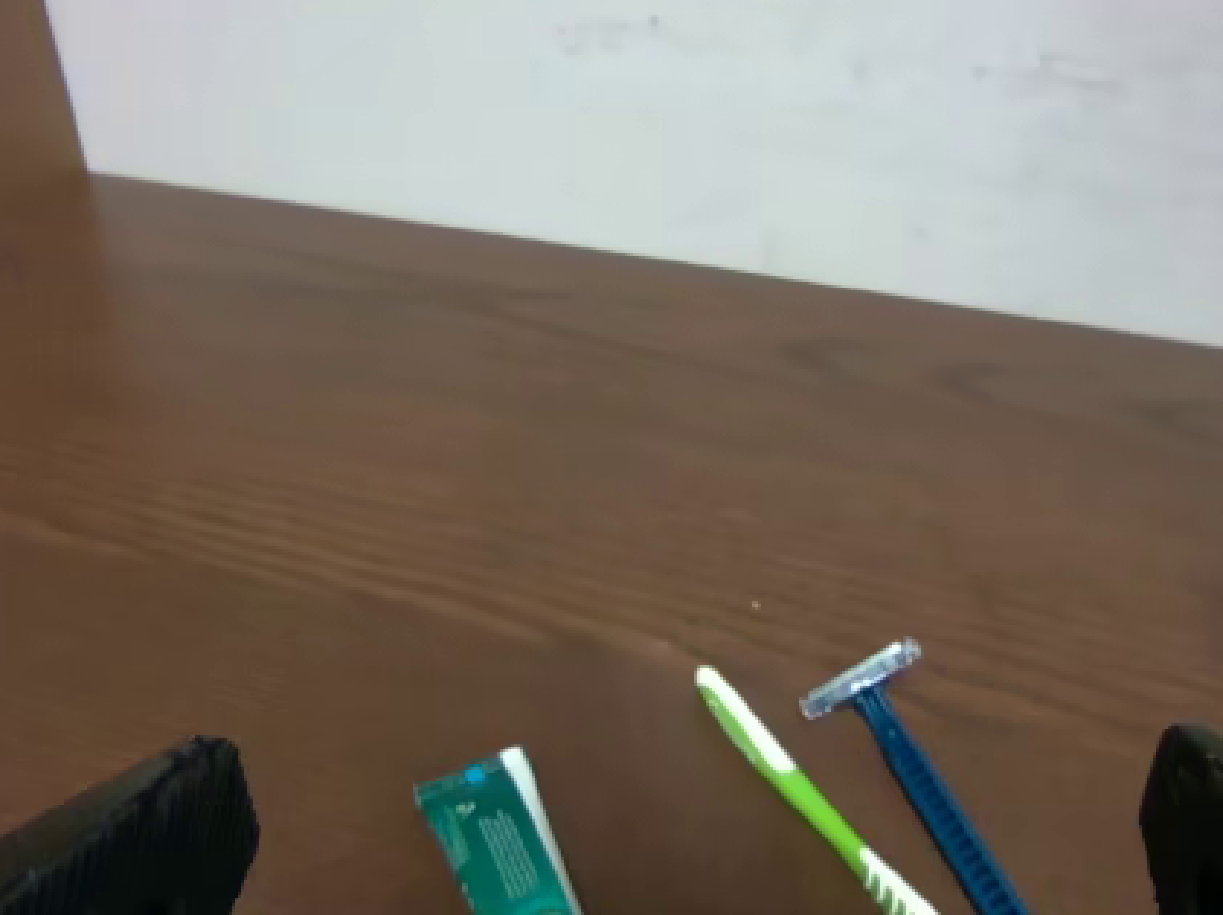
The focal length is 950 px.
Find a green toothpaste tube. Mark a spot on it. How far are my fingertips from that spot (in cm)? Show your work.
Where the fingertips would meet: at (666, 780), depth ≈ 9.5 cm
Green toothpaste tube: at (509, 858), depth ≈ 24.8 cm
Forward = object depth − fingertip depth = 24.8 − 9.5 = 15.3 cm
Right of the fingertips ≈ -4.3 cm
Down from the fingertips ≈ 7.5 cm
Total distance = √(forward² + right² + down²) = √(15.3² + (-4.3)² + 7.5²) = 17.6 cm
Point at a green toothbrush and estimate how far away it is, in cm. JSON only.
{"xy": [832, 838], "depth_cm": 26.9}
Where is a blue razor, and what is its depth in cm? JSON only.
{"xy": [916, 777], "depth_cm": 28.9}
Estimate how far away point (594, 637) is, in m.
0.336
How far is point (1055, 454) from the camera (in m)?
0.463
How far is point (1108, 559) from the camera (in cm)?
39.8
